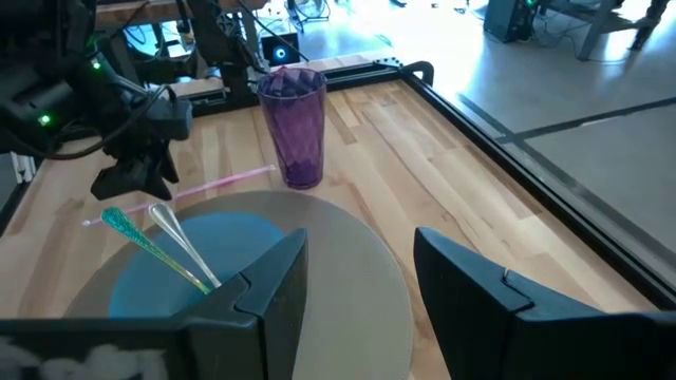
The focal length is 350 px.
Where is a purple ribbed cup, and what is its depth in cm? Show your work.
Location: (292, 88)
Edge pixels: (292, 69), (292, 187)
Apparent span = 187 − 69 = 118 px
Real span ≈ 16.8 cm
Distance = focal length × real span / apparent span = 350 × 16.8 / 118 = 49.8 cm
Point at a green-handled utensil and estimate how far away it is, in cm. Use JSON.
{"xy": [113, 216], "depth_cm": 35.3}
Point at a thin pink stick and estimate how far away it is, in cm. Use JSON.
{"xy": [251, 173], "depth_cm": 55.4}
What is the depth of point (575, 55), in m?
2.872
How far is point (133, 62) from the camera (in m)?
1.581
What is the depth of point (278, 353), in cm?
7.0
